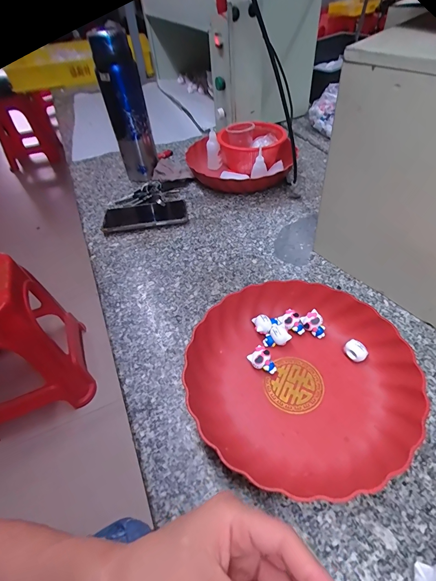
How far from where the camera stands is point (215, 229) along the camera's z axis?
587 mm

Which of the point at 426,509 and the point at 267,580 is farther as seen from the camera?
the point at 426,509

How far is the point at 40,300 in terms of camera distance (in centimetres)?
122.9

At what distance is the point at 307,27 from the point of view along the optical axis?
2.522 feet

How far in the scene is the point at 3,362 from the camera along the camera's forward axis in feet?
4.249

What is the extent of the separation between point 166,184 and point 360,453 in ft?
1.991

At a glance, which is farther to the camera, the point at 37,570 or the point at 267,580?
the point at 37,570

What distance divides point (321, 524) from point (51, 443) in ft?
3.580

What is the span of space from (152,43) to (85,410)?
54.23 inches

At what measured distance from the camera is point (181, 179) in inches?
28.12

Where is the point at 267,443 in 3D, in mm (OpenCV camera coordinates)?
(52, 161, 328)

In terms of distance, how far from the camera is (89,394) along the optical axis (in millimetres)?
1180

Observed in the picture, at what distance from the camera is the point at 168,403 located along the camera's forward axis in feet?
1.202

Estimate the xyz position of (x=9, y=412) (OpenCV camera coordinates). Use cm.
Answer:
(-67.5, 39.3, 100.7)

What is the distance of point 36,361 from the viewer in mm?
988

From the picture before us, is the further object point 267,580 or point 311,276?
point 311,276

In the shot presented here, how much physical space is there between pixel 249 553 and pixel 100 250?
50.2 cm

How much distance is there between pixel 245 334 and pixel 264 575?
254 millimetres

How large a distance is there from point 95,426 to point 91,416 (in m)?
0.039

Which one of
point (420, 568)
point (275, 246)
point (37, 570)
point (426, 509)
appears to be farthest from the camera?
point (275, 246)

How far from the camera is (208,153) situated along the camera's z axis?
2.375 feet

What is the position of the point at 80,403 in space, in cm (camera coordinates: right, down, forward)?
(-51.4, 42.0, 116.1)

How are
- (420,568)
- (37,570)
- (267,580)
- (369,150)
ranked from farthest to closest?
(369,150), (420,568), (37,570), (267,580)
